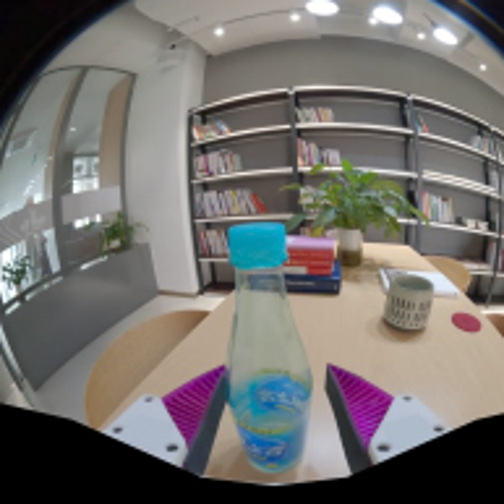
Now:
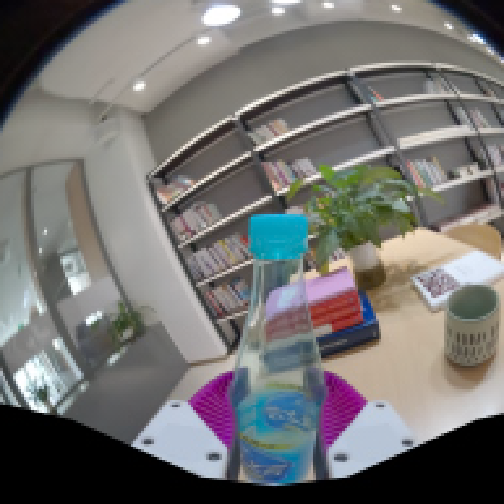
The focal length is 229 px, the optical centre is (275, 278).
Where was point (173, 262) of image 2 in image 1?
[182, 193]
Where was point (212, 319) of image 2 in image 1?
[197, 257]
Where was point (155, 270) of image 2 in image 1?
[163, 194]
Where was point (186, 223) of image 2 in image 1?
[208, 163]
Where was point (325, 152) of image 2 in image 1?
[355, 152]
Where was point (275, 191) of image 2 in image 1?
[298, 166]
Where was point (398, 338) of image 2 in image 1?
[352, 297]
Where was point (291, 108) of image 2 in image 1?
[343, 104]
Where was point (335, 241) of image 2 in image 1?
[332, 216]
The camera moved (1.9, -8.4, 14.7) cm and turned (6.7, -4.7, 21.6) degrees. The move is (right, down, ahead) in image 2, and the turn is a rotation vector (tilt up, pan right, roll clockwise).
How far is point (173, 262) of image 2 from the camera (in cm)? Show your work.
In image 1: (182, 193)
Lens distortion: too large to triangulate
Depth by eye ≈ 204.3 cm
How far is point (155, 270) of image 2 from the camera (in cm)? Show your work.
In image 1: (163, 194)
Lens distortion: too large to triangulate
Depth by eye ≈ 209.0 cm
